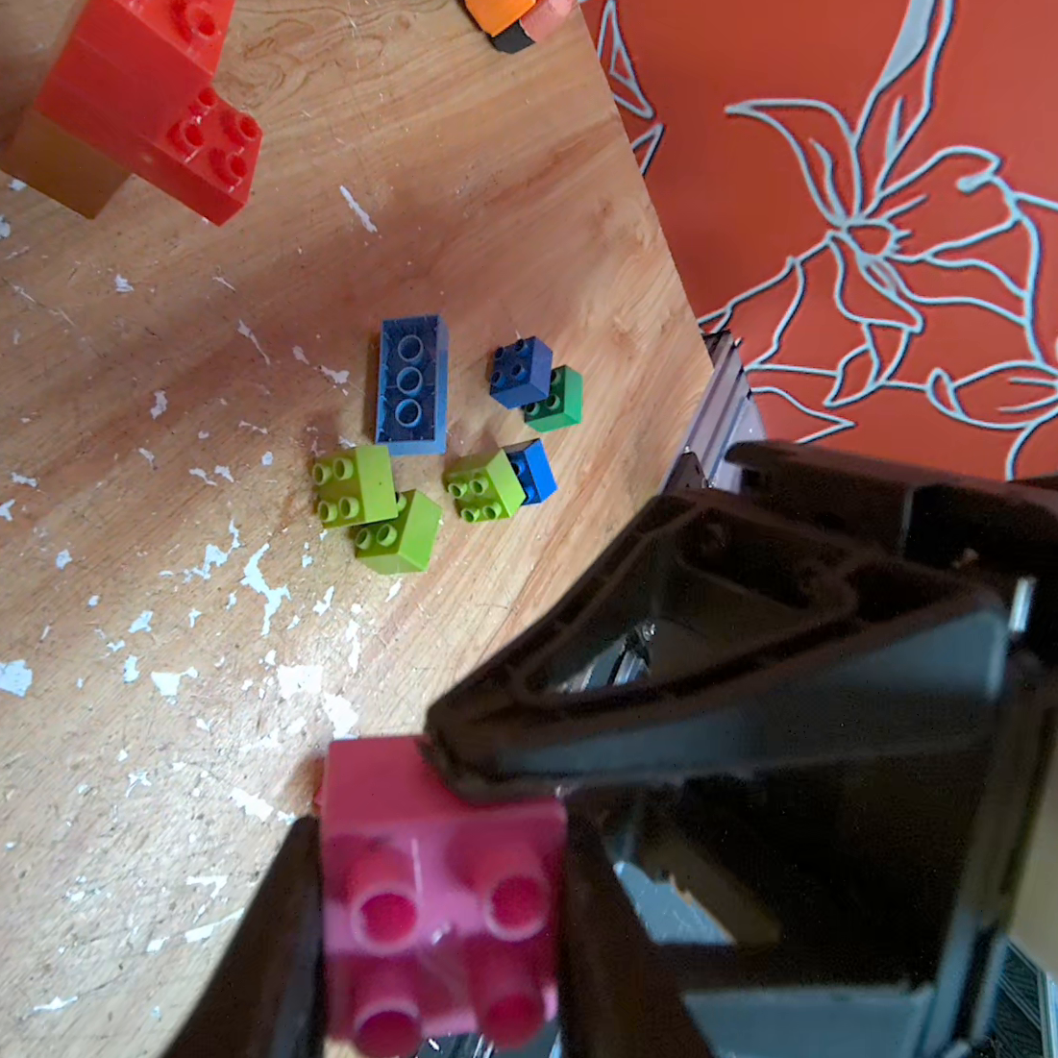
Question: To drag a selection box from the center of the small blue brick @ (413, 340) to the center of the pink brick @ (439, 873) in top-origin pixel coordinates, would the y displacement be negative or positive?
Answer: positive

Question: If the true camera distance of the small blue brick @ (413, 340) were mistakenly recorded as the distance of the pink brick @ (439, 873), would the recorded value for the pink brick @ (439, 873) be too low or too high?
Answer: too high

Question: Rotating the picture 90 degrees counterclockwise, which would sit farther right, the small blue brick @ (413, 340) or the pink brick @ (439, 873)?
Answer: the pink brick

